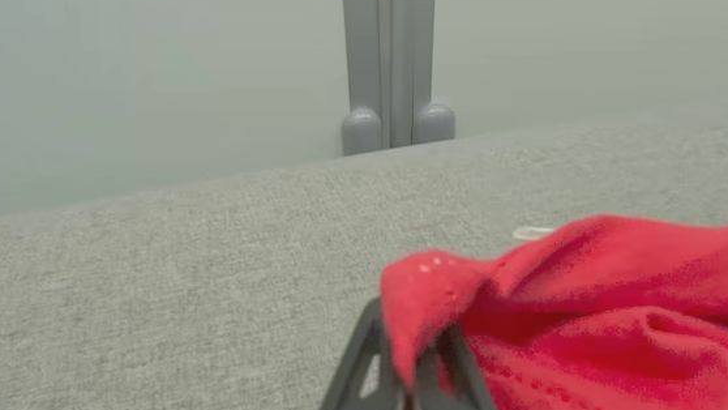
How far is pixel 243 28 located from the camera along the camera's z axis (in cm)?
54.9

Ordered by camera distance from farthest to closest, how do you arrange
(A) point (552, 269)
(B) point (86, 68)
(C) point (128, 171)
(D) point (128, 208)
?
(C) point (128, 171), (B) point (86, 68), (D) point (128, 208), (A) point (552, 269)

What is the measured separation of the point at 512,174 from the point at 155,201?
15.5 cm

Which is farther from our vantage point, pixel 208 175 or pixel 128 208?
pixel 208 175

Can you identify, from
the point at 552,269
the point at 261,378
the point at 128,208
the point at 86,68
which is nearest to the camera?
the point at 552,269

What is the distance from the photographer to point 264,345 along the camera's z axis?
18.8 centimetres

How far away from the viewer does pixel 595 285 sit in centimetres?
11.5

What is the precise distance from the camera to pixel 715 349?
0.110 meters

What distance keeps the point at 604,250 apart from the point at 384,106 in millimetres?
516

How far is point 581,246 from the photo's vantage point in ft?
0.391

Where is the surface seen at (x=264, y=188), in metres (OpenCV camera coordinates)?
(-0.044, -0.007, 0.284)

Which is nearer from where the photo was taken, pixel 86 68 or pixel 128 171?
pixel 86 68

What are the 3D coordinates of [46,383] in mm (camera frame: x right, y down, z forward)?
(-92, 51, 181)

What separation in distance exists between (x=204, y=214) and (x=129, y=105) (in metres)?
0.336

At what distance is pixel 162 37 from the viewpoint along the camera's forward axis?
537 millimetres

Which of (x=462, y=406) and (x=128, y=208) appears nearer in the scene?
(x=462, y=406)

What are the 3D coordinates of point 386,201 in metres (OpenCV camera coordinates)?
(0.009, -0.001, 0.259)

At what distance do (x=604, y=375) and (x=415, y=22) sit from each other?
19.76 inches

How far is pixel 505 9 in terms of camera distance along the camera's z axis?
1.931ft

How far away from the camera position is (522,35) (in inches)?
23.83

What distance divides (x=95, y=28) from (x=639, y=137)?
0.417 m

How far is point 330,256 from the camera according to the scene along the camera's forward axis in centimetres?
22.5

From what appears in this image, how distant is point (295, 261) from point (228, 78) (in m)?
0.379
